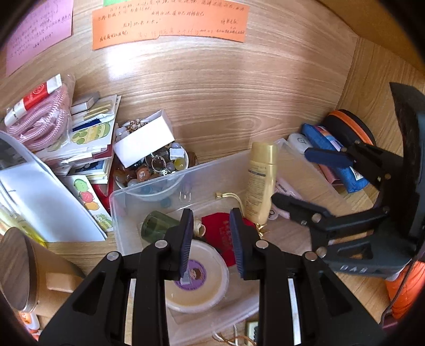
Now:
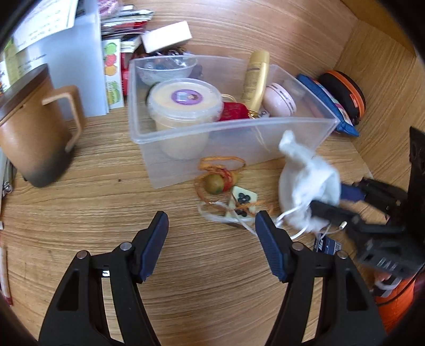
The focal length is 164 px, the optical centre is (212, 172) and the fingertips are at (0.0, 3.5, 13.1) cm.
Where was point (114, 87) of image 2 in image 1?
[103, 218]
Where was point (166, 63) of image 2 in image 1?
[152, 183]
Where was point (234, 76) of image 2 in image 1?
[235, 173]
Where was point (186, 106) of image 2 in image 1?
[191, 293]
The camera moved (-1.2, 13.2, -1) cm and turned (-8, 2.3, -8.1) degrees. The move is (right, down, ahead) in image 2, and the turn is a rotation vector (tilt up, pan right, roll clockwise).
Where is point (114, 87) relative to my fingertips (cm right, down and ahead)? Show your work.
Same point in image 1: (103, 218)
Lens distortion: too large to triangulate
Depth ~ 17.4 cm
Right of the camera ~ -13.6 cm
Down from the camera ~ -11.8 cm
From the fingertips = (right, down, depth) - fingertips = (-13.6, -11.8, 17.4) - (0.0, 3.5, 13.1) = (-13.6, -15.3, 4.3) cm
Is that point where the fingertips would close? no
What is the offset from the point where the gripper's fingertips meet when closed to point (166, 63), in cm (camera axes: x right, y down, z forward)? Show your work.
Same point in image 1: (152, 183)
Lens distortion: too large to triangulate
Depth ~ 18.3 cm
Right of the camera ~ -6.3 cm
Down from the camera ~ -15.0 cm
From the fingertips = (right, down, depth) - fingertips = (-6.3, -15.0, 18.3) - (0.0, 3.5, 13.1) = (-6.3, -18.5, 5.2) cm
Is that point where the fingertips would close? no
